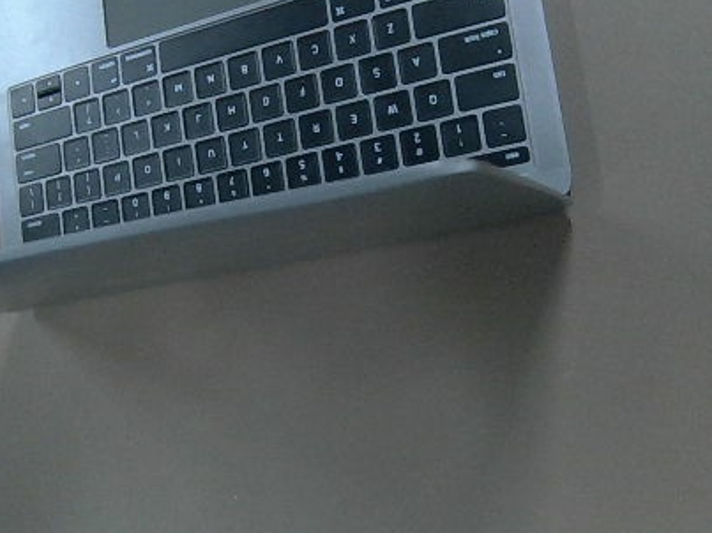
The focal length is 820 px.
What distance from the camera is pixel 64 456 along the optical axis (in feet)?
1.429

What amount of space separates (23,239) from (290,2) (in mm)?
194

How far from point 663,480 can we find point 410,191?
222mm

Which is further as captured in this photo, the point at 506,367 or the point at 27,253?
the point at 506,367

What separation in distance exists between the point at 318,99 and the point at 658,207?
0.516 ft

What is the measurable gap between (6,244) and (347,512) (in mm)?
238

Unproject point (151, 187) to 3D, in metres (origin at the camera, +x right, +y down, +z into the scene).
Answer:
(-0.105, -0.040, 0.414)

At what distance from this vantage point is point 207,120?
0.403 metres

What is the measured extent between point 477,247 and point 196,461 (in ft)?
0.577

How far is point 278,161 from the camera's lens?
0.387 m

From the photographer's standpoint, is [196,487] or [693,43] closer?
[693,43]

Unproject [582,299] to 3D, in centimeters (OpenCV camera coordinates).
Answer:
(9.5, 1.4, 34.5)

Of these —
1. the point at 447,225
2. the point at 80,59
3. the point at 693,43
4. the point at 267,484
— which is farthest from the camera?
the point at 80,59

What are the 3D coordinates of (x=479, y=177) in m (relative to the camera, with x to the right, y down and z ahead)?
(0.024, -0.018, 0.162)

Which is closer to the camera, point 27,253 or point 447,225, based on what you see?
point 27,253

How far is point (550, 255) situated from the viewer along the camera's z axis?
350 millimetres

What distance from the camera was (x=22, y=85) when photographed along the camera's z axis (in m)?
0.449

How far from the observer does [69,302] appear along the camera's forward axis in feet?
1.430

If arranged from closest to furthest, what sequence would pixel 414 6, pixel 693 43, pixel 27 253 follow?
pixel 27 253, pixel 693 43, pixel 414 6

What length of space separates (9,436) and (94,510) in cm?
6.8

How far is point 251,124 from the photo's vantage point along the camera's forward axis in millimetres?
394

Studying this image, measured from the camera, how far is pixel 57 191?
1.427ft

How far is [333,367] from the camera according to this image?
1.257 feet
